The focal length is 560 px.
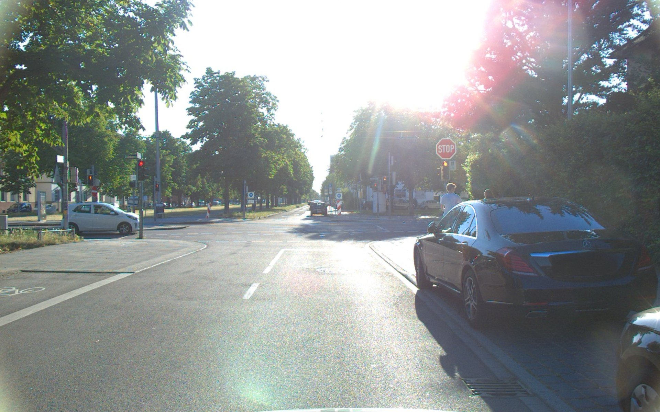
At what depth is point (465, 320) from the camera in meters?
7.11

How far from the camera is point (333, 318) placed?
7211mm

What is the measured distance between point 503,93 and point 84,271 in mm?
13559

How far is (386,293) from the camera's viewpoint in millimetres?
9181

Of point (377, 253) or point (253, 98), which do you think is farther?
point (253, 98)

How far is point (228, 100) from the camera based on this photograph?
54.3 metres

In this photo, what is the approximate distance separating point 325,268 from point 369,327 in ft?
18.6

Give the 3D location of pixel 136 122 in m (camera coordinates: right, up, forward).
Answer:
(-6.00, 2.32, 16.76)

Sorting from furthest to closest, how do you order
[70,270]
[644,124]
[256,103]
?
[256,103], [70,270], [644,124]

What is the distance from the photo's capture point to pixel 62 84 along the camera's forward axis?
15762mm

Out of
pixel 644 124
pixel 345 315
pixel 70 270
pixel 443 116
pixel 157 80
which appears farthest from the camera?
pixel 443 116

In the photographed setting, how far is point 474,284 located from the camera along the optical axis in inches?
274

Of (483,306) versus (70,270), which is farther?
(70,270)

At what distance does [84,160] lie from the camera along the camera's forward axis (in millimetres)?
70452

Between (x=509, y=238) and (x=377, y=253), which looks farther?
(x=377, y=253)

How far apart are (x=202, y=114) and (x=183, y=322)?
49.3 m

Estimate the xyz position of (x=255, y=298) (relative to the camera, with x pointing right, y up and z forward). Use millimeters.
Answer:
(-1211, -1386, 8428)

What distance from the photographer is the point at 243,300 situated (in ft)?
26.9

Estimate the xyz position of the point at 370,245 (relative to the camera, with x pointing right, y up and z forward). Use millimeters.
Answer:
(1251, -1443, 19759)

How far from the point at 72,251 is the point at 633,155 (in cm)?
1367

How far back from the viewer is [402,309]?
303 inches

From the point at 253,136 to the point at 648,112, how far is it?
4567 cm

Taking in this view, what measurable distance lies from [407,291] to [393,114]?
141 feet
